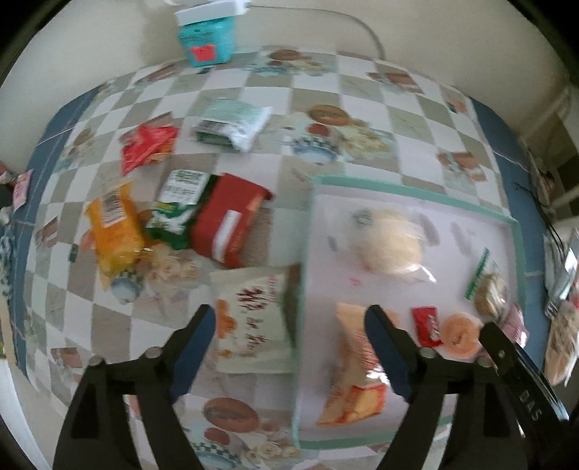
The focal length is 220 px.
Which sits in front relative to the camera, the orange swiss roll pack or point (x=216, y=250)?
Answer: the orange swiss roll pack
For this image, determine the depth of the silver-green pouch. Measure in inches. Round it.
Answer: 8 in
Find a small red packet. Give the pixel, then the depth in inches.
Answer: (x=427, y=325), 7 in
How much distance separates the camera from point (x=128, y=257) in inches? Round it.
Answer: 6 in
